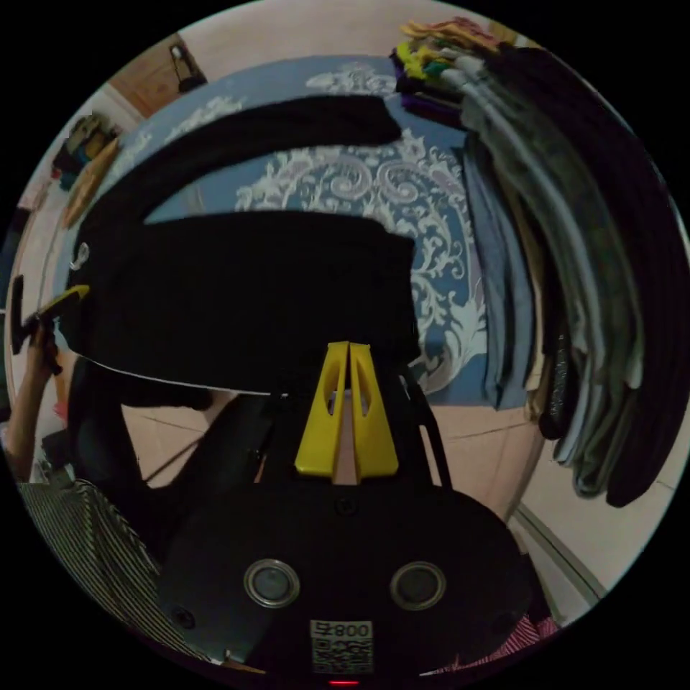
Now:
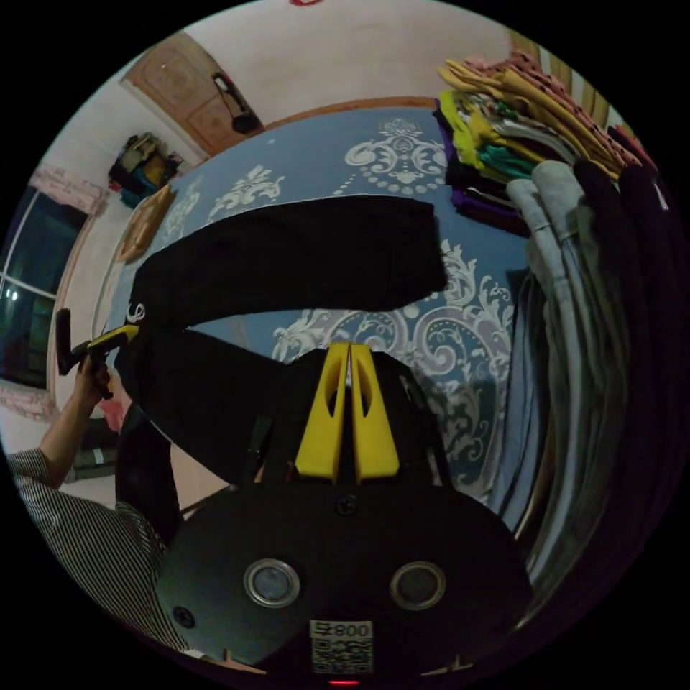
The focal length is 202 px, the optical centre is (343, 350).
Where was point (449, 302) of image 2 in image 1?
[404, 158]
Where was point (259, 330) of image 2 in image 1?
[219, 194]
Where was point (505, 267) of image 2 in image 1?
[449, 144]
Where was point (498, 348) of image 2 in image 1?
[453, 189]
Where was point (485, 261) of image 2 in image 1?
[431, 139]
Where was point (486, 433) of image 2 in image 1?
[462, 254]
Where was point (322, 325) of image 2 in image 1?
[287, 176]
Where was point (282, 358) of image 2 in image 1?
[245, 209]
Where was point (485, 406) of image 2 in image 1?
[454, 230]
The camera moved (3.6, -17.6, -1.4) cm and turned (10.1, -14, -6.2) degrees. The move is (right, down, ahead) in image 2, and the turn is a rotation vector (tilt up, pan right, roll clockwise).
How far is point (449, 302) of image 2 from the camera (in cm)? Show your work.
In image 1: (404, 158)
Lens distortion: too large to triangulate
Depth ≈ 24.7 cm
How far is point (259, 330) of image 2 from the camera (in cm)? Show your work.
In image 1: (219, 194)
Lens distortion: too large to triangulate
Depth ≈ 31.8 cm
